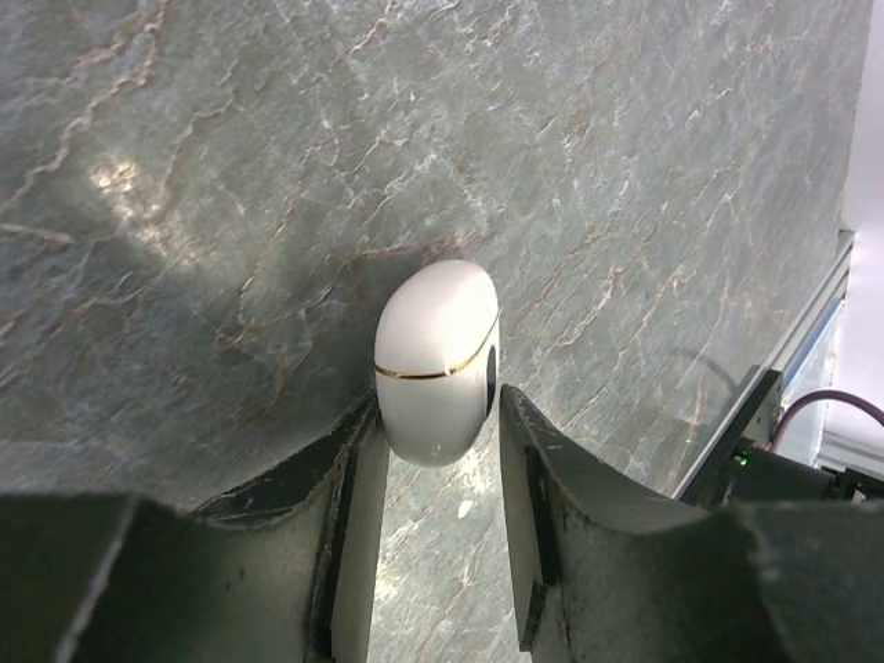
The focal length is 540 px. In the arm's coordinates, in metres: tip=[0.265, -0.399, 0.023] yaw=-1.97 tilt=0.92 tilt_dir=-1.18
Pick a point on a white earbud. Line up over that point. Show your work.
White earbud: pixel (437, 341)
Where the gripper would land: (443, 401)
Error right in the image ≈ -0.015 m
Error up in the image ≈ 0.024 m
Image right, in the arm's axes = (cos(yaw), sin(yaw)) = (cos(-1.97), sin(-1.97)) = (-0.389, -0.921)
Image up, in the arm's axes = (-sin(yaw), cos(yaw)) = (0.921, -0.389)
Move = error right × image right + error up × image up = -0.015 × (-0.389, -0.921) + 0.024 × (0.921, -0.389) = (0.028, 0.004) m
New position = tip + move = (0.265, -0.399) + (0.028, 0.004) = (0.293, -0.395) m
Distance to move = √(0.028² + 0.004²) = 0.028 m
Lined up to begin with (within 0.02 m)? 0.028 ≥ 0.02, so no
